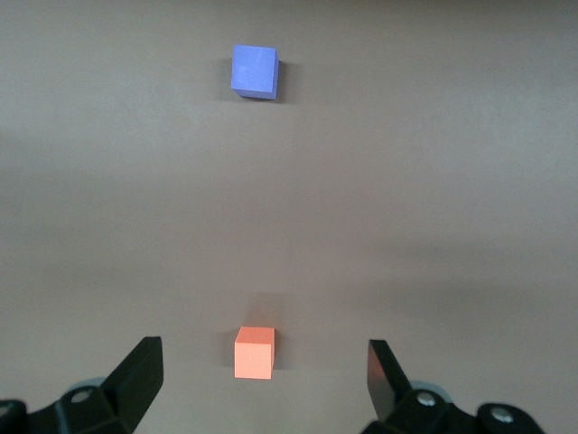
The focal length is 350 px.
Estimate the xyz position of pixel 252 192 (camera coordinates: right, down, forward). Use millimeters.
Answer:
(-65, -44, 582)

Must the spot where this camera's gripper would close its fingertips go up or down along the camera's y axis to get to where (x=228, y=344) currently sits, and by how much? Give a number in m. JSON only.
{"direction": "down", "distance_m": 0.167}

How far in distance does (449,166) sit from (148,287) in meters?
0.551

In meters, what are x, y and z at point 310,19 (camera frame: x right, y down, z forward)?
(0.029, -0.306, 0.533)

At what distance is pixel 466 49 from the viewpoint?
53.2 centimetres

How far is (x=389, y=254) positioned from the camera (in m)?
0.591

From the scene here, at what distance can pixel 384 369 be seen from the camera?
122 mm

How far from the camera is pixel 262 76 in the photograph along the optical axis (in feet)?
1.620

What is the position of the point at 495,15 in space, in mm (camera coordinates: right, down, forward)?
(308, -306, 523)

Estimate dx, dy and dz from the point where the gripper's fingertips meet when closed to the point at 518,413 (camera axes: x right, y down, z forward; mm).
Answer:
(73, -6, -69)

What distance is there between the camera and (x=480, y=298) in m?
0.598

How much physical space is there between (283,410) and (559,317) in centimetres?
51.6

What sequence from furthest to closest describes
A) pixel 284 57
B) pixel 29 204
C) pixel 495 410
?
pixel 29 204, pixel 284 57, pixel 495 410

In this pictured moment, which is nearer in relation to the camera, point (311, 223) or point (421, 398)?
point (421, 398)

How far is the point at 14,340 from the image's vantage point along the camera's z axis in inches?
25.37

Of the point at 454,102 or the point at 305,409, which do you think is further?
the point at 305,409

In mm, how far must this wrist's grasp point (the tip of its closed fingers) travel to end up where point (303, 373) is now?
523

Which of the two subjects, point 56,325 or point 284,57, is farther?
point 56,325

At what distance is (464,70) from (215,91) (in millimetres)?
391

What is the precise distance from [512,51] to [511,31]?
29mm

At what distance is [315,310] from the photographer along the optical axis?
2.011ft

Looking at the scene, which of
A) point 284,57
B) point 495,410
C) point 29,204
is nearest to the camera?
point 495,410

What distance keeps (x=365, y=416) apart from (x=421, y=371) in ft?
0.445

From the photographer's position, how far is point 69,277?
2.033 feet

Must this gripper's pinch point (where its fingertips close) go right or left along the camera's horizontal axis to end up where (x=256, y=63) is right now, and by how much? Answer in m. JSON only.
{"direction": "left", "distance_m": 0.039}

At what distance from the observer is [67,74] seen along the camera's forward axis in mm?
560

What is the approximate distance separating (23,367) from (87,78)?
545 mm
